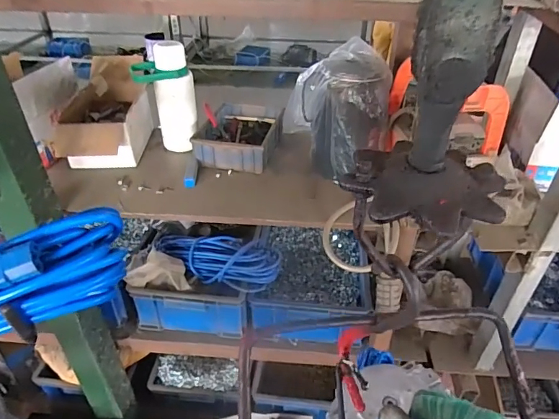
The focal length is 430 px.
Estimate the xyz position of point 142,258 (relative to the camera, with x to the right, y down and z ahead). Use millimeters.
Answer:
(-358, 129, 1125)

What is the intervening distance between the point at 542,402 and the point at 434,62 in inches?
58.68

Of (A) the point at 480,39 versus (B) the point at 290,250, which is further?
(B) the point at 290,250

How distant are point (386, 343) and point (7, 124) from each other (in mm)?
938

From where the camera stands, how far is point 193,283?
1117 mm

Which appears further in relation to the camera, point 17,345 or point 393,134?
point 17,345

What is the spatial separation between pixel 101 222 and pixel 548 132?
0.863m

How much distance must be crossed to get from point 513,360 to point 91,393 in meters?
1.097

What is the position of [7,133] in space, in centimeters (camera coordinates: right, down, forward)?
(-45.2, -12.6, 71.3)

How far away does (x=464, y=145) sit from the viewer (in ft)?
2.693

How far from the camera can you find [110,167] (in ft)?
3.311

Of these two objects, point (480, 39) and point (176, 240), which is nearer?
point (480, 39)

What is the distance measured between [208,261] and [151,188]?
264 mm

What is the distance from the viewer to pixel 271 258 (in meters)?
1.077

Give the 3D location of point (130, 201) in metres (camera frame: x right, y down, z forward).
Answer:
(-0.316, -0.018, 0.911)

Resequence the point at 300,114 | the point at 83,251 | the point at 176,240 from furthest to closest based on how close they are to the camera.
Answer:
the point at 176,240, the point at 300,114, the point at 83,251

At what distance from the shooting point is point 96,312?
3.310ft

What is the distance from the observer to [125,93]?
44.59 inches

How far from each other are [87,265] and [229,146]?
0.694m

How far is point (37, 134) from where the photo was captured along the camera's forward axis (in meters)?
0.982

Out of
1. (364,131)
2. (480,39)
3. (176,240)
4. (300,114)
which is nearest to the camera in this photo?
(480,39)

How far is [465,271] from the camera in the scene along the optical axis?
1298mm

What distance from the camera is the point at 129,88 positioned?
3.751 ft
